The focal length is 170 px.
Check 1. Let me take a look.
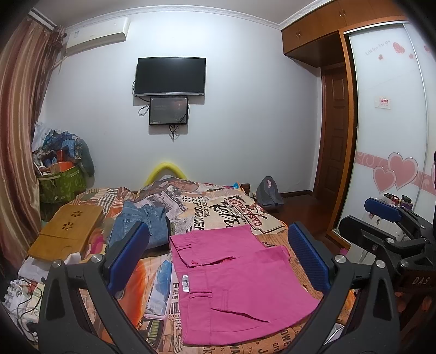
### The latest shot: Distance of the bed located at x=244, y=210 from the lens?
approximately 2.5 feet

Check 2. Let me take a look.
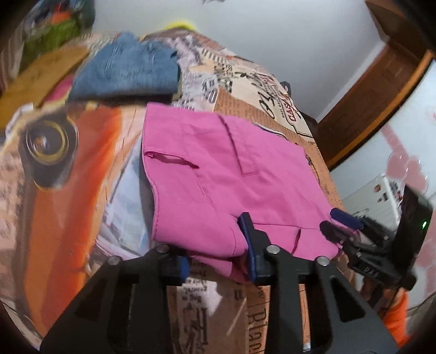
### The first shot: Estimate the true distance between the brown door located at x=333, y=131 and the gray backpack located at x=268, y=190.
approximately 4.2 feet

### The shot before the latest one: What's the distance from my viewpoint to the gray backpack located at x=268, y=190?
approximately 6.2 feet

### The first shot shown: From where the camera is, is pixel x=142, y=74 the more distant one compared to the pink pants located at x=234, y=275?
yes

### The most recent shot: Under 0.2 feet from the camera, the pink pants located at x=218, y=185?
no

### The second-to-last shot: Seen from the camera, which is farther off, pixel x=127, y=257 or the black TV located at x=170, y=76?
the black TV located at x=170, y=76

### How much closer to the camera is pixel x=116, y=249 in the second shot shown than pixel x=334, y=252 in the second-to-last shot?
3.2 feet

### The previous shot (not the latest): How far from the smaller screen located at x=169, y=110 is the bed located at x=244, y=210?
approximately 4.2 feet

